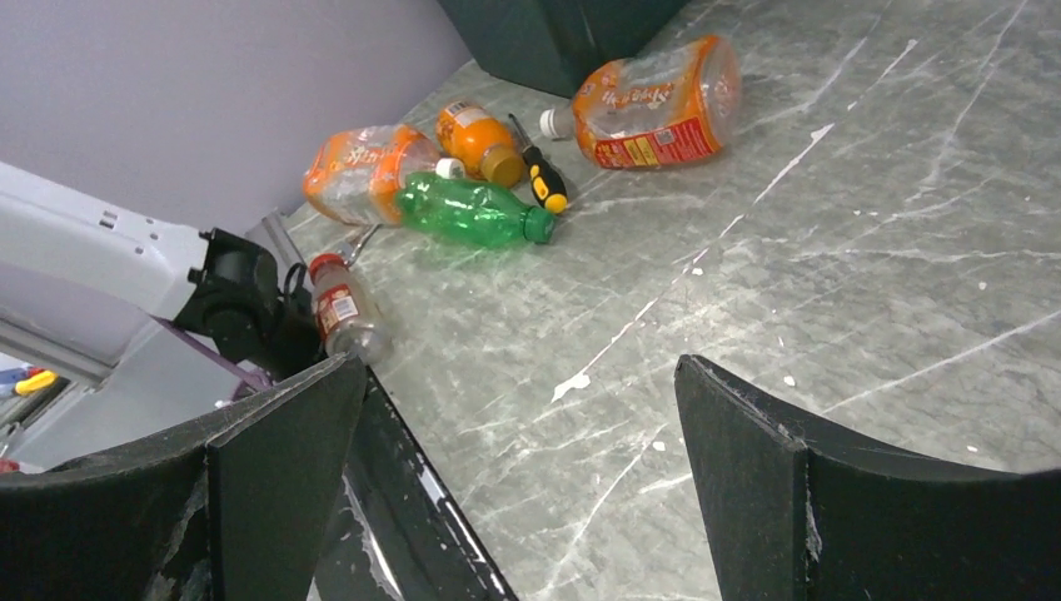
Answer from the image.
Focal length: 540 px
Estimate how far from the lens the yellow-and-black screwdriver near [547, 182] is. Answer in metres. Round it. 0.51 metres
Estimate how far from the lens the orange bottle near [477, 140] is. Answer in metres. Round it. 0.56 metres
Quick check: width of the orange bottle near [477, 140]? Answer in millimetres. 57 millimetres
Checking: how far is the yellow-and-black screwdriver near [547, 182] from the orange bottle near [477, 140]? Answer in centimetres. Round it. 10 centimetres
